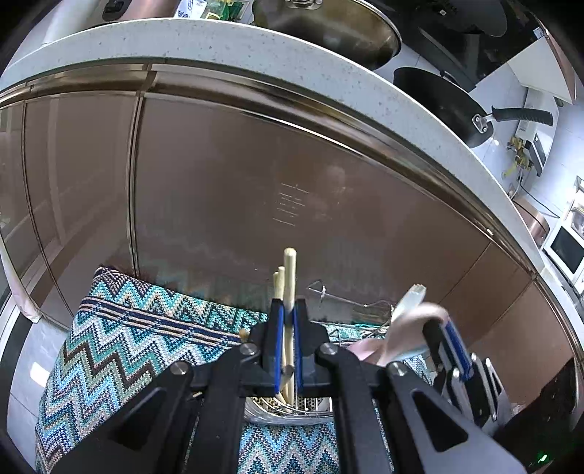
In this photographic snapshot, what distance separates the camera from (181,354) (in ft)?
0.745

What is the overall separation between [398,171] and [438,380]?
20.4 centimetres

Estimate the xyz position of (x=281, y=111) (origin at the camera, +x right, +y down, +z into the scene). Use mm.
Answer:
(-6, -119, 173)

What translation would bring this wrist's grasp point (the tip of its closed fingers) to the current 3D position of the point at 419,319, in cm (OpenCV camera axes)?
(9.9, 2.2, 1.3)

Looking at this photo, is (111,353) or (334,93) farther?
(111,353)

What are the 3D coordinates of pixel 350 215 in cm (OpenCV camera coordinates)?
(7.0, -3.4, 24.7)

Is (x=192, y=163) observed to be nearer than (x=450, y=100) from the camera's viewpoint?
Yes

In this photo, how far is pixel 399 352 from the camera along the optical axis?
6.42 inches

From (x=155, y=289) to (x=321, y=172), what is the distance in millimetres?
273

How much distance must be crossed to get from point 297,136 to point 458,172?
201 mm

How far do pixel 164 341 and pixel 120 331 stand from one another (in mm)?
61

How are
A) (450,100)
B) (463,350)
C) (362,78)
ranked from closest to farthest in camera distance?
(463,350) < (362,78) < (450,100)

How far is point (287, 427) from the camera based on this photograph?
0.200 metres

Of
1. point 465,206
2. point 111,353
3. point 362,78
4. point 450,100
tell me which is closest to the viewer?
point 362,78

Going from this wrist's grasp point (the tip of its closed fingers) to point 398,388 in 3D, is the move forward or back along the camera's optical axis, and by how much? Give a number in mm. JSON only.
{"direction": "back", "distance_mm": 75}

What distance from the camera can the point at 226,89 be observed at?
15.6cm

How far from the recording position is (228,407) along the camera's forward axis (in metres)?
0.049

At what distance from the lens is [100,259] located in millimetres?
258

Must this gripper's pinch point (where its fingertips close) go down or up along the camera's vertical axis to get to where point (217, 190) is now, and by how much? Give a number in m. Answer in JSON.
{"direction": "up", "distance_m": 0.091}

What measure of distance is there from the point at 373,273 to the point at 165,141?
0.314 m

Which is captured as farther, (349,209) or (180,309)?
(180,309)

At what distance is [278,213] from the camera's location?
24.0 centimetres

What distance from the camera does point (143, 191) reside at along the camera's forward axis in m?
0.207

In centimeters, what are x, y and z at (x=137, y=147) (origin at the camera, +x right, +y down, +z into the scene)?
(-15.7, -10.1, 17.6)

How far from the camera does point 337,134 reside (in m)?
0.189

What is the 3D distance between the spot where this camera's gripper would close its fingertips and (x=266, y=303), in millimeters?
212

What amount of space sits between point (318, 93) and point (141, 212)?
8.97 inches
